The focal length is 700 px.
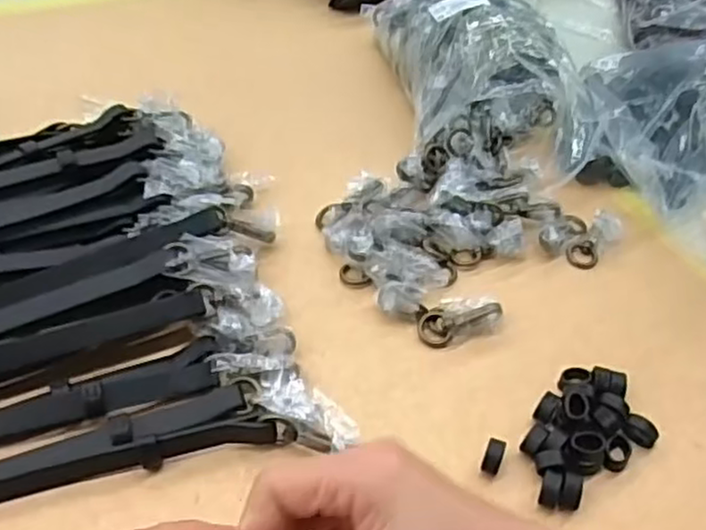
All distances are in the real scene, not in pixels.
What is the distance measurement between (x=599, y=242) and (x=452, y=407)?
193mm

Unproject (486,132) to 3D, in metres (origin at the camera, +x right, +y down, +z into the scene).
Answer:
(0.118, -0.116, 0.602)

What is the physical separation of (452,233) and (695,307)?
0.611ft

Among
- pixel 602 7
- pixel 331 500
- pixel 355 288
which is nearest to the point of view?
pixel 331 500

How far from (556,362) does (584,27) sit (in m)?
0.518

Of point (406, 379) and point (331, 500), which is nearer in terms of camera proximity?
point (331, 500)

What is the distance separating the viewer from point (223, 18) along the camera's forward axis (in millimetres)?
752

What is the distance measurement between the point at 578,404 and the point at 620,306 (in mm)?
116

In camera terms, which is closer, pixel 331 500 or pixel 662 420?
pixel 331 500

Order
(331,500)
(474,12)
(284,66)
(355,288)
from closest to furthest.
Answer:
(331,500)
(355,288)
(474,12)
(284,66)

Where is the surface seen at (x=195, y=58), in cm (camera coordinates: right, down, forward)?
(-15.2, -20.1, 69.3)

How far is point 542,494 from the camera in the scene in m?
0.372

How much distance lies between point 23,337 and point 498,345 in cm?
28.3

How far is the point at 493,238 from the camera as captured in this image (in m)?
0.509

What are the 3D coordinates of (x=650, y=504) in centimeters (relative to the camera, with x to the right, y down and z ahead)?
(16.7, 13.5, 38.1)

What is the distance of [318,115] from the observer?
632 millimetres

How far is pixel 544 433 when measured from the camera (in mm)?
395

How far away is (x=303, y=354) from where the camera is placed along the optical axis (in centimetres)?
44.5

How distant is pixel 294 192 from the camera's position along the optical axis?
21.74 inches

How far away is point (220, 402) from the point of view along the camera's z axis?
0.412m

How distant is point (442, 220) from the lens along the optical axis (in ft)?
1.678

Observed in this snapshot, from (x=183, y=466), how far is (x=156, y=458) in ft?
0.054

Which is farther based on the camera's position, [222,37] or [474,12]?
[222,37]
